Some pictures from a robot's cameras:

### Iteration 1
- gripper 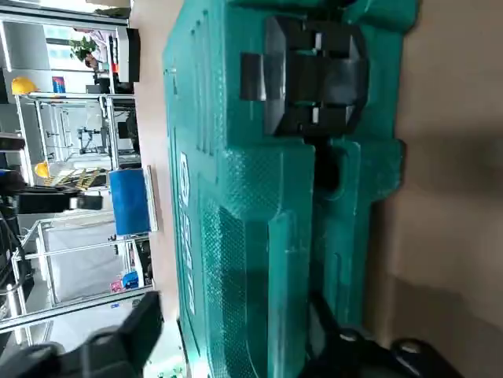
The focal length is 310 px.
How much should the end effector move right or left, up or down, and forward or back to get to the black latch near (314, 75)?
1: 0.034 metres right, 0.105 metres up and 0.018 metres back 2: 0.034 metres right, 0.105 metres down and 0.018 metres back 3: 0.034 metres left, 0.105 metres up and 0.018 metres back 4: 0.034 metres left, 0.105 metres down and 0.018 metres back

1


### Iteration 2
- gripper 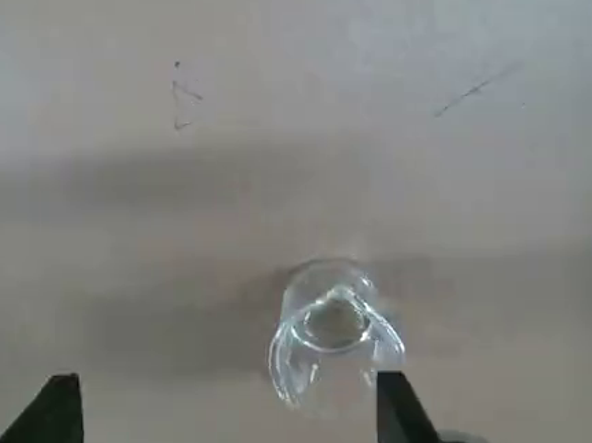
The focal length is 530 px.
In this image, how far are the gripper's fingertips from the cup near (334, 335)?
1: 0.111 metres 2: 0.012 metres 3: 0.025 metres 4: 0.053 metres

1

